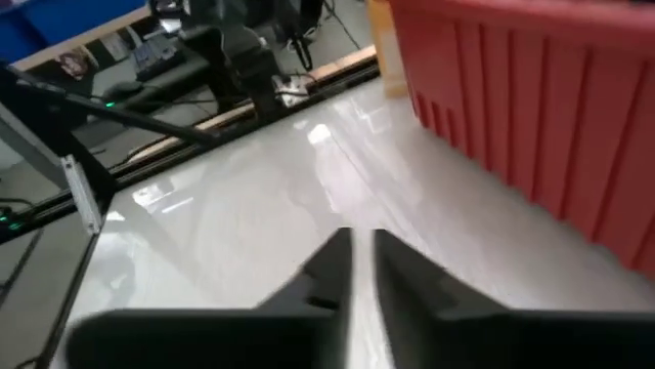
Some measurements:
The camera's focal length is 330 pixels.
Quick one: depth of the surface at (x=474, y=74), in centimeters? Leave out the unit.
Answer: 31
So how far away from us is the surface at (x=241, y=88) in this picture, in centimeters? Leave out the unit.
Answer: 65
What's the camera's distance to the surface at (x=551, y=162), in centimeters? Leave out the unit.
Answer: 28
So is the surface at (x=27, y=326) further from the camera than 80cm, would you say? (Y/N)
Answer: N.
